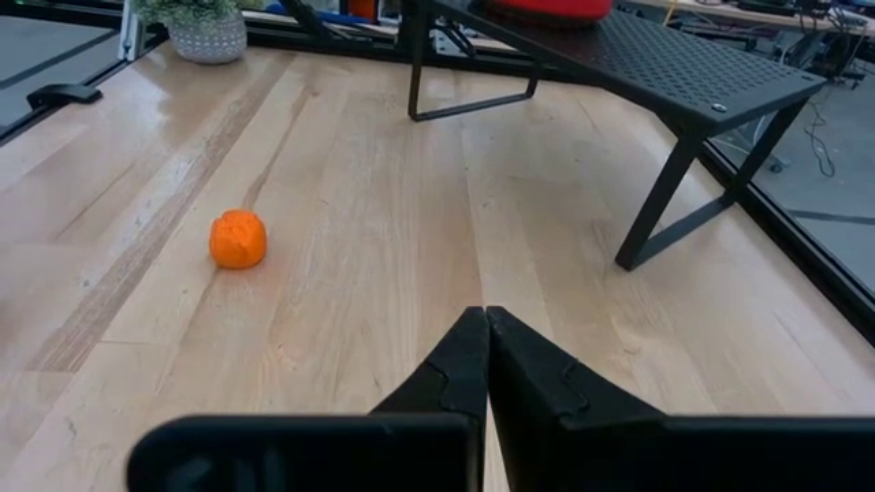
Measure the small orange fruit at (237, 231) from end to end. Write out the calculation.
Real size ≈ 4.1 cm
Opposite edges: (237, 209), (237, 268)
Size in pixels = 268 - 209 = 59 px
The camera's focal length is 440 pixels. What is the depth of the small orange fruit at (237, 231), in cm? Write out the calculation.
Distance from the camera = focal length * real size / size in pixels = 440 * 4.1 / 59 = 30.6 cm
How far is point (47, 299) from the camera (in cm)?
27.3
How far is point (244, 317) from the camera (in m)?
0.282
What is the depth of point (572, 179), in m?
0.471
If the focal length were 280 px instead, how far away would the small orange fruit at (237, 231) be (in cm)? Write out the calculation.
Distance from the camera = focal length * real size / size in pixels = 280 * 4.1 / 59 = 19.5 cm
